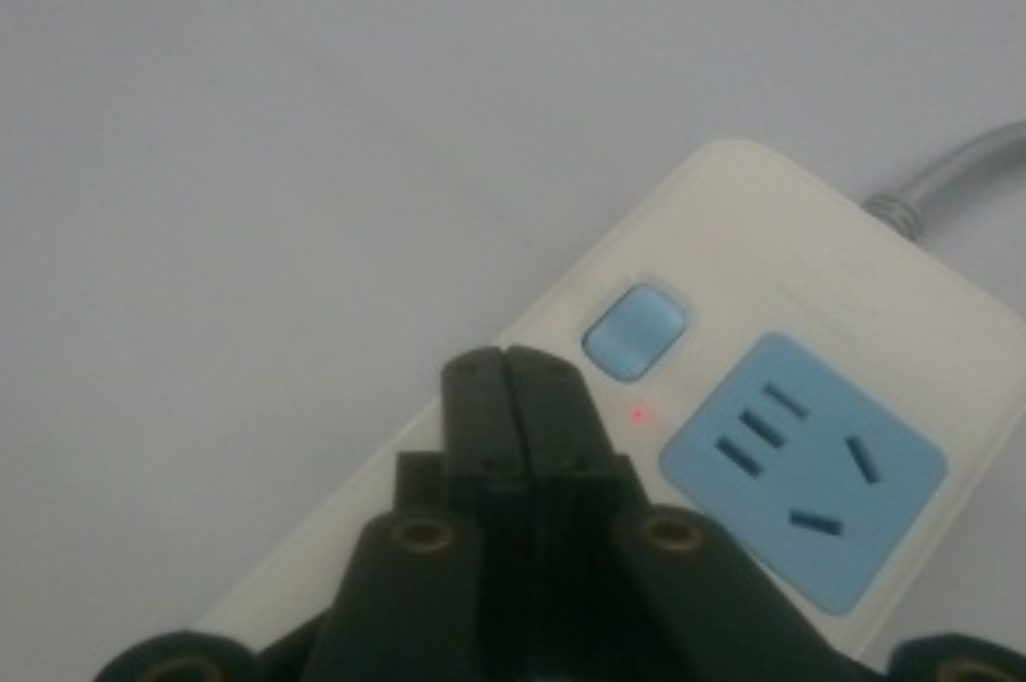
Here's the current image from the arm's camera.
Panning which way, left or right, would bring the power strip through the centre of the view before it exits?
Right.
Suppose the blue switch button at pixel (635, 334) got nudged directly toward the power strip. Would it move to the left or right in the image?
Right.
